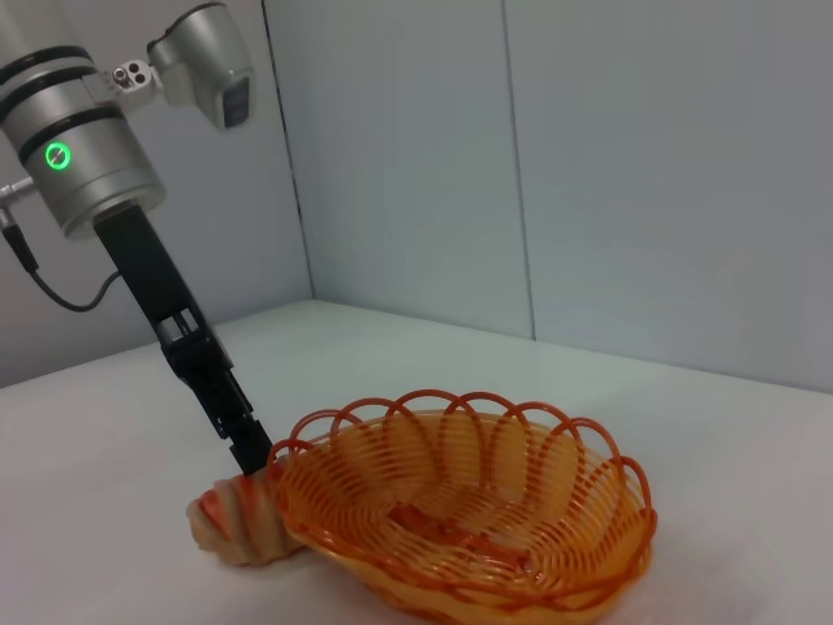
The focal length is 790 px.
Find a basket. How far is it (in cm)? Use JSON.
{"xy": [473, 517], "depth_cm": 39.3}
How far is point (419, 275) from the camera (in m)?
0.82
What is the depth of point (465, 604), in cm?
30.7
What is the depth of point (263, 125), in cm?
95.5
